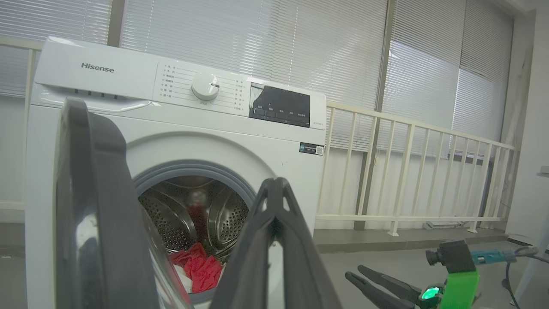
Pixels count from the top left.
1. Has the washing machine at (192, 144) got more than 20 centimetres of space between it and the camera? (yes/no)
yes
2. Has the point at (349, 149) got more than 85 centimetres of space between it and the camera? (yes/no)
yes
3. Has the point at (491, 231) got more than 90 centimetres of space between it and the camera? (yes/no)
yes
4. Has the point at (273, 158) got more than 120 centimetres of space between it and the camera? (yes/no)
no
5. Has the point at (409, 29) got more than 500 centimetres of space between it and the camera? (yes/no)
no
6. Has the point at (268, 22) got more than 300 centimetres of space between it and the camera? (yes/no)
no
